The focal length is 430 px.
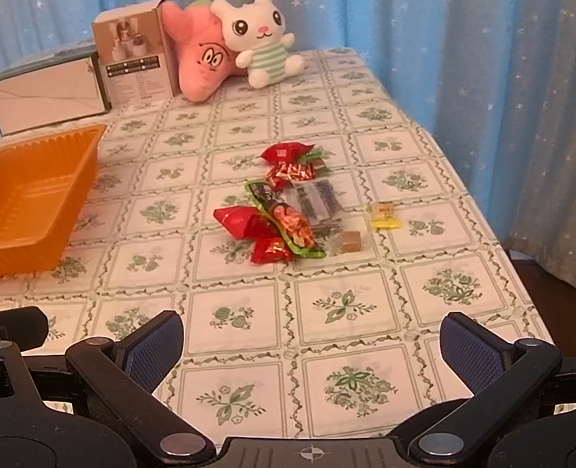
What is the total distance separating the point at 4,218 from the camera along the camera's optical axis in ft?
1.852

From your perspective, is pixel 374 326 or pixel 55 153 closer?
pixel 374 326

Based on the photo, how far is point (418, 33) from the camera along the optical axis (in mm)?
927

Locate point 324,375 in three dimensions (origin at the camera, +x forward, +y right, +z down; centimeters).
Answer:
(33.7, 2.8, 11.2)

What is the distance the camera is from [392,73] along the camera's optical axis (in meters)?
1.003

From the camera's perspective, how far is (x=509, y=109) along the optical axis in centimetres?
98.4

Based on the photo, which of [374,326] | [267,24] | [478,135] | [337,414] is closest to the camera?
[337,414]

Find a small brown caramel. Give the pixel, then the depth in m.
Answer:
[349, 241], 0.438 m

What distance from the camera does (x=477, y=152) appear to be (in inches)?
41.20

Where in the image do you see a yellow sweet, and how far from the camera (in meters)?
[385,215], 0.461 meters

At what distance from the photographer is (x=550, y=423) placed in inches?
2.22

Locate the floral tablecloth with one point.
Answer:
(254, 317)

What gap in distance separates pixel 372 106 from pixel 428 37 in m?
0.411

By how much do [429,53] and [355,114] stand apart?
45.0 centimetres

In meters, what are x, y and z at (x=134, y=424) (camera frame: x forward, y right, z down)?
(0.063, -0.025, 0.030)

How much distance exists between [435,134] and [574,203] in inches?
19.40

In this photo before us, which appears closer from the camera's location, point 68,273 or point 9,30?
point 68,273

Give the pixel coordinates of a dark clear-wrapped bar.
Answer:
(316, 197)

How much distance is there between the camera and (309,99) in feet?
2.362

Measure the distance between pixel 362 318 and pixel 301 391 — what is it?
0.285 ft

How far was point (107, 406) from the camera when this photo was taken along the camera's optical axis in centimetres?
6.7
